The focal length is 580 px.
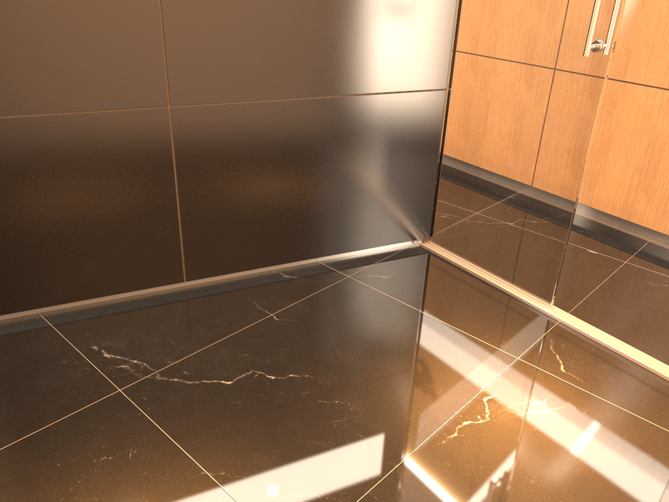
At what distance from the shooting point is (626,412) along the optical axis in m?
2.25

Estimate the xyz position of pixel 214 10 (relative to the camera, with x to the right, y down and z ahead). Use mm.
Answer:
(-505, -1013, 2439)

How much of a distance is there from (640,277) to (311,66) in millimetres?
2154

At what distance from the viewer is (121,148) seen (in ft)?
8.26

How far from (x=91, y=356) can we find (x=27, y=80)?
3.73 feet

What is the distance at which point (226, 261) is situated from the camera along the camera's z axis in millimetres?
2971

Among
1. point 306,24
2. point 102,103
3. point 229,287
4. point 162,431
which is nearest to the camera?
point 162,431

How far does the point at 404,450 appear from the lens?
6.67ft

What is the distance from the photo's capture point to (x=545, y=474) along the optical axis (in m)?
1.96

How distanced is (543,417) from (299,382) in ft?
3.13

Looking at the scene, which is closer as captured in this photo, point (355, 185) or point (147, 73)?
point (147, 73)

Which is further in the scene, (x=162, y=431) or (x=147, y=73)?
(x=147, y=73)

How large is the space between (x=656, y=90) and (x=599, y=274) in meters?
1.14

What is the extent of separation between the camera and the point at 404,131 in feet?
10.2

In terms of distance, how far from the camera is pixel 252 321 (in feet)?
8.91

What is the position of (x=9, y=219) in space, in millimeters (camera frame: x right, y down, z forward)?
(-1370, -131, 2442)

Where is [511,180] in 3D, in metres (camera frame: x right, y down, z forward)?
(0.88, -0.35, 2.90)

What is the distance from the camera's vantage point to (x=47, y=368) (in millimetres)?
2359

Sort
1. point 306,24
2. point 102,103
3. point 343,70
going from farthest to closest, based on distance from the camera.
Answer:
point 343,70, point 306,24, point 102,103

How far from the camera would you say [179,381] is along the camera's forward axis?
7.61 ft

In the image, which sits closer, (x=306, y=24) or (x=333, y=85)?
(x=306, y=24)

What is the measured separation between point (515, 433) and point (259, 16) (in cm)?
200

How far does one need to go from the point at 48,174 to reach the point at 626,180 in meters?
3.29
